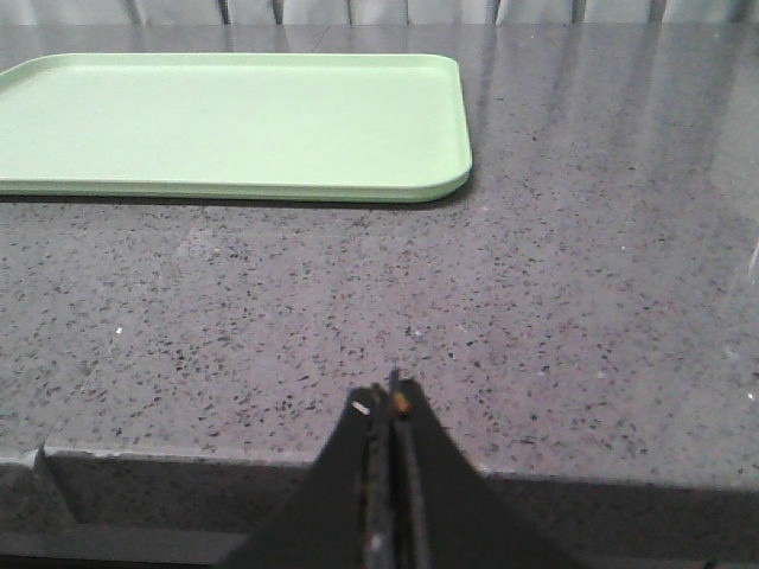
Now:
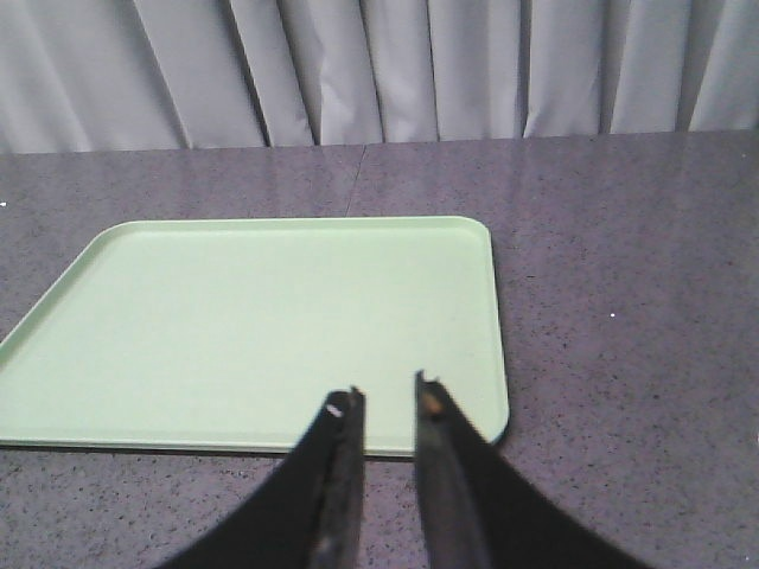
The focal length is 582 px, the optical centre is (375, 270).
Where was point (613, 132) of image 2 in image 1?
[586, 21]
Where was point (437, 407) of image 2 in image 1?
on the gripper
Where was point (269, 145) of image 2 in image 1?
[228, 22]
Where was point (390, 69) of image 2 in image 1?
out of view
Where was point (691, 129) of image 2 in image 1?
[664, 21]
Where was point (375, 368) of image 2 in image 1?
[327, 148]
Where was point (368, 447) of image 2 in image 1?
[313, 191]
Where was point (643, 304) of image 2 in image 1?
[617, 115]
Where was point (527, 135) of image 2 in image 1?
[499, 21]
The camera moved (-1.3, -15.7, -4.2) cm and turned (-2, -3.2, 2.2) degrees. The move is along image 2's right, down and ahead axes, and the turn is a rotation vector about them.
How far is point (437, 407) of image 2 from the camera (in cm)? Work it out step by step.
In image 1: it moves with the camera, so can't triangulate
Estimated depth: about 10.1 cm
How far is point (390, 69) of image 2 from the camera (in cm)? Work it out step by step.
In image 1: out of view, so can't triangulate
Estimated depth: about 69.6 cm
